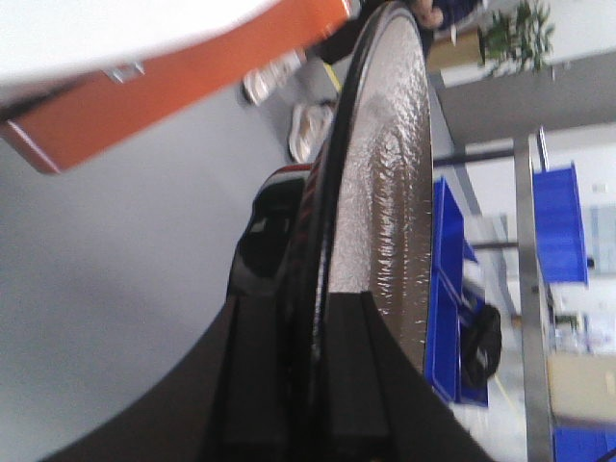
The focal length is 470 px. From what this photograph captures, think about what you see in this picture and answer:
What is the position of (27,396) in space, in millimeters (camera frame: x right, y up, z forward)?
(-589, -403, 1048)

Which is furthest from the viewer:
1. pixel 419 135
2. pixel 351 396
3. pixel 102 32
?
pixel 102 32

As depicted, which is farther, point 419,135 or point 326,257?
point 419,135

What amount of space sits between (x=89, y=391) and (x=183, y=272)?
427 mm

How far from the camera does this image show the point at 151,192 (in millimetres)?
1391

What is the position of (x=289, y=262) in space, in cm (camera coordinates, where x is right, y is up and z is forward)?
(-0.2, -1.2, 11.5)

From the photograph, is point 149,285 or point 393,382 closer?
point 393,382

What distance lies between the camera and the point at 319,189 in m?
0.119

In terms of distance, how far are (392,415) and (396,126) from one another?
16.5 cm

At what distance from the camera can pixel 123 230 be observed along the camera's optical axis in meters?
1.287

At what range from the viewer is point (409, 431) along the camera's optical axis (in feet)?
0.243

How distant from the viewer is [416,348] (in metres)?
0.248

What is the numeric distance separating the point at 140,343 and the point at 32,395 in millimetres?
302

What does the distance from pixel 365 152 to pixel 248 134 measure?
1.722 meters

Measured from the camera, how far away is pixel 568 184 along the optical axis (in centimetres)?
174.9

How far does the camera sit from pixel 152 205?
4.555ft

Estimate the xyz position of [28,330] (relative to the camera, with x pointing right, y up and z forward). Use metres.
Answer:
(-0.587, -0.259, 1.050)

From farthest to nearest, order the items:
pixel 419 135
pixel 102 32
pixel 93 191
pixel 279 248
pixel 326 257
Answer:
pixel 93 191
pixel 102 32
pixel 419 135
pixel 279 248
pixel 326 257

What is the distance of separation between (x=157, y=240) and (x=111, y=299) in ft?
0.730

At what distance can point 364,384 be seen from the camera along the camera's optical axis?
8.5 centimetres

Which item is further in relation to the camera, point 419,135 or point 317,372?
point 419,135

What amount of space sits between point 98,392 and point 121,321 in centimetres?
17.6

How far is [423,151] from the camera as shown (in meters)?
0.253
